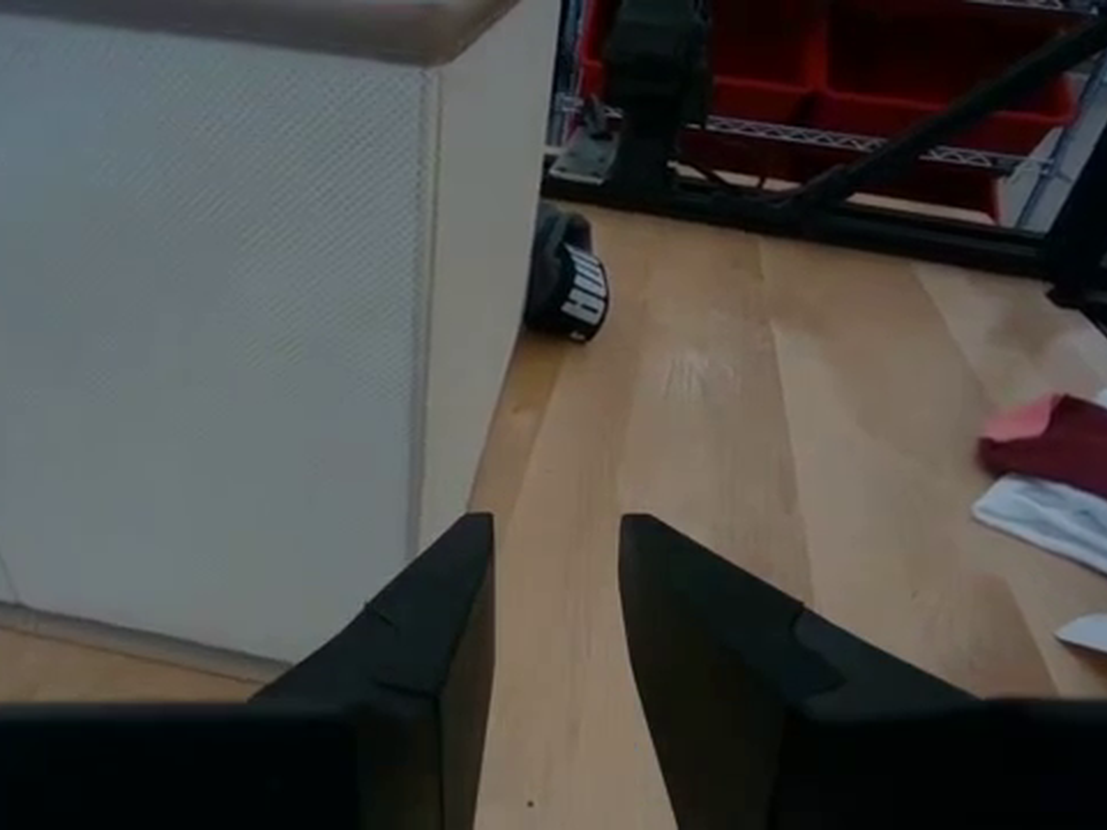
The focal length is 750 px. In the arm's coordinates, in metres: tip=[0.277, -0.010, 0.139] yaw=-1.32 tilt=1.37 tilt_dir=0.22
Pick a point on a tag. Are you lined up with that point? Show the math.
Tag: pixel (1098, 632)
Where the gripper would land, going straight down: below the picture
Gap right in the picture ≈ 0.246 m
Gap up in the picture ≈ 0.121 m
Picture right, in the arm's axes = (cos(yaw), sin(yaw)) = (cos(-1.32), sin(-1.32)) = (0.248, -0.969)
Picture up, in the arm's axes = (-sin(yaw), cos(yaw)) = (0.969, 0.248)
Move = gap right × picture right + gap up × picture up = 0.246 × (0.248, -0.969) + 0.121 × (0.969, 0.248) = (0.178, -0.208) m
New position = tip + move = (0.277, -0.010) + (0.178, -0.208) = (0.455, -0.218) m
Distance to move = √(0.178² + (-0.208)²) = 0.274 m
Lined up (within 0.02 m)? 0.274 ≥ 0.02, so no
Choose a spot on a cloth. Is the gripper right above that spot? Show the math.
Cloth: pixel (1078, 526)
Where the gripper would land, going straight down: below the picture
Gap right in the picture ≈ 0.273 m
Gap up in the picture ≈ 0.178 m
Picture right, in the arm's axes = (cos(yaw), sin(yaw)) = (cos(-1.32), sin(-1.32)) = (0.248, -0.969)
Picture up, in the arm's axes = (-sin(yaw), cos(yaw)) = (0.969, 0.248)
Move = gap right × picture right + gap up × picture up = 0.273 × (0.248, -0.969) + 0.178 × (0.969, 0.248) = (0.240, -0.220) m
New position = tip + move = (0.277, -0.010) + (0.240, -0.220) = (0.517, -0.230) m
Distance to move = √(0.240² + (-0.220)²) = 0.326 m
Lined up (within 0.02 m)? 0.326 ≥ 0.02, so no
